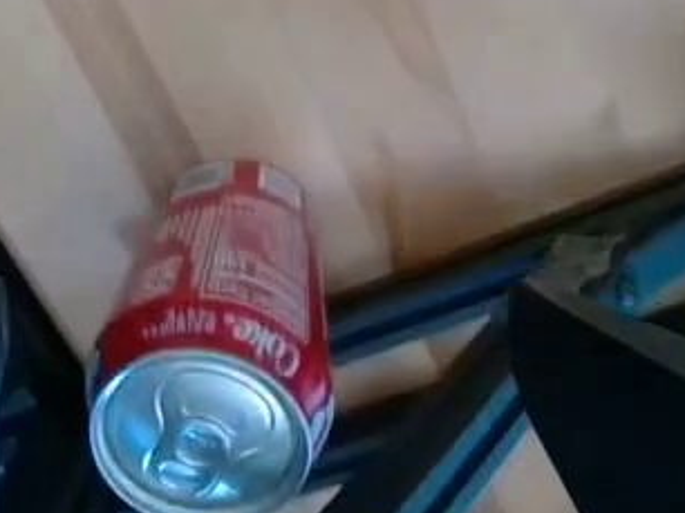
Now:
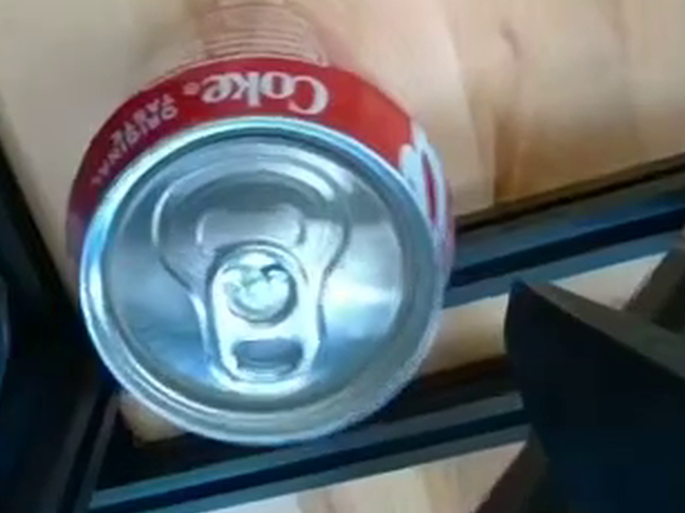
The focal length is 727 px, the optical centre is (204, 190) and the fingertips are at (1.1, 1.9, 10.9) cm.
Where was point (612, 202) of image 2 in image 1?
[476, 268]
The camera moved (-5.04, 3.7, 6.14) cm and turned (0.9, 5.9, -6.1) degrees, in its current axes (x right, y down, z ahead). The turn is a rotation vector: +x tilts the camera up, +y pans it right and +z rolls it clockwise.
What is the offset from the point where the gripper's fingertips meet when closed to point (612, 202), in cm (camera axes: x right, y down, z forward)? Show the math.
Same point in image 1: (476, 268)
Lens distortion: small
Without the rotation = (476, 268) rotated by (-0.9, -5.9, 6.1) degrees = (384, 301)
Parallax in x = 384 − 612 = -228 px
Pixels from centre = 384 − 204 = 180 px
Depth = (focal length × move right − pixels from centre × move ahead) ÷ parallax = (727 × (-5.04) − 180 × 6.14) ÷ (-228) = (-3664.08 − 1105.2) ÷ (-228) = -4769.28 ÷ (-228) = 20.9 cm
Right of the camera = (x − centre x) × depth ÷ focal length = (612 − 204) × 20.9 ÷ 727 = 11.7 cm
Down from the camera = (y − centre y) × depth ÷ focal length = (202 − 190) × 20.9 ÷ 727 = 0.3 cm
Offset = (right, down, depth) − fingertips = (11.7, 0.3, 20.9) − (1.1, 1.9, 10.9) = (10.6, -1.6, 10.0) cm
Would the fingertips close on that exact spot? no
